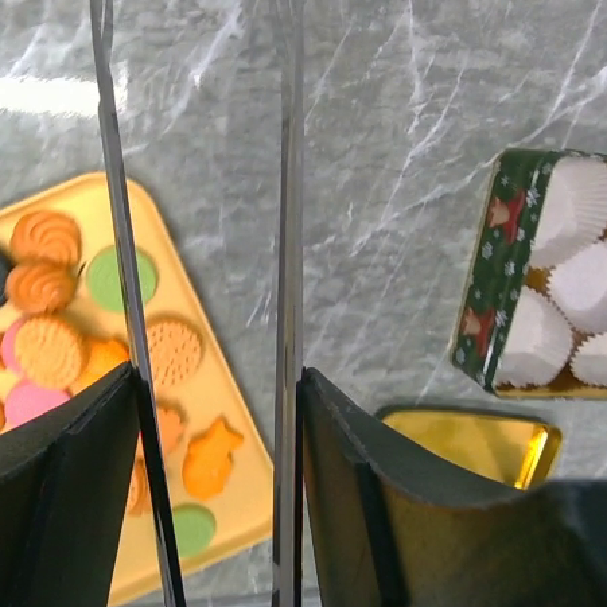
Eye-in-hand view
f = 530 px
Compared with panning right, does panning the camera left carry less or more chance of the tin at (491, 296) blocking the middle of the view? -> less
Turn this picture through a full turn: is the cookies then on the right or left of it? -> left
